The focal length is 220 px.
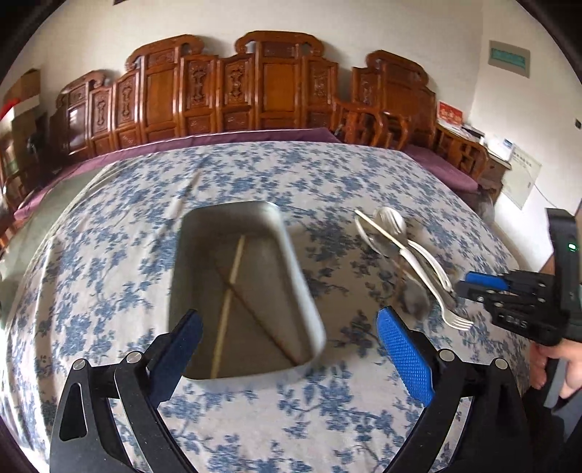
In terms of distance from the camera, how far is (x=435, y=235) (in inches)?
13.70

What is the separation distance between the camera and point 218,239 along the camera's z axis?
291 millimetres

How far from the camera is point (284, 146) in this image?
1.971 feet

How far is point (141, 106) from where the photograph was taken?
2.957 ft

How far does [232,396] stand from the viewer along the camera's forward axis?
0.523 ft

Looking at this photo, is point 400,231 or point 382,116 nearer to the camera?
point 400,231

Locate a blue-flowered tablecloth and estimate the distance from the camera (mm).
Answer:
[109, 254], 261 mm

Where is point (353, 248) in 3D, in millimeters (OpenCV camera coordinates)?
(88, 1, 306)

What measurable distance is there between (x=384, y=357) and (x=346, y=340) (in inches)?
1.79

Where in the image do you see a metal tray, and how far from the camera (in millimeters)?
(302,291), 203 millimeters

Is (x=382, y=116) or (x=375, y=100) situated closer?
(x=382, y=116)

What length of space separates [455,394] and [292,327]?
18.4cm

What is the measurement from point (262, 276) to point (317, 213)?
0.516 ft

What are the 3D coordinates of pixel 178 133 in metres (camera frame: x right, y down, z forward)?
(-0.645, -0.658, 1.053)

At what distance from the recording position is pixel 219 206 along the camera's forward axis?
0.270m

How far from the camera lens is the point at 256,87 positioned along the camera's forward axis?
1.002 meters

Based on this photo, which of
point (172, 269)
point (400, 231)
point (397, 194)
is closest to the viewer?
point (172, 269)

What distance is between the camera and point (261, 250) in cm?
28.9

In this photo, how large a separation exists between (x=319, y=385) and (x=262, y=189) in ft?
1.121
